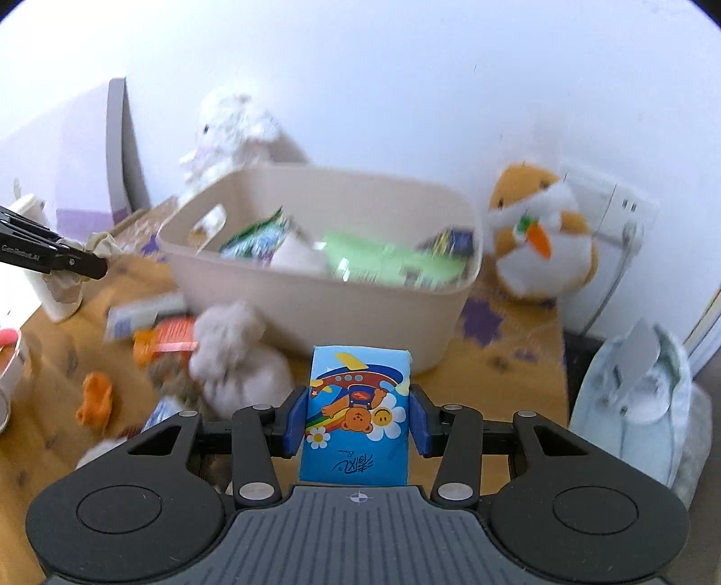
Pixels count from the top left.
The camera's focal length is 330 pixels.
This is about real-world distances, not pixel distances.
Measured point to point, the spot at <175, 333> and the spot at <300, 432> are 223 mm apart.
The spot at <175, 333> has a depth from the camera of 273 mm.
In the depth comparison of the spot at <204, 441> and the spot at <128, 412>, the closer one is the spot at <204, 441>.
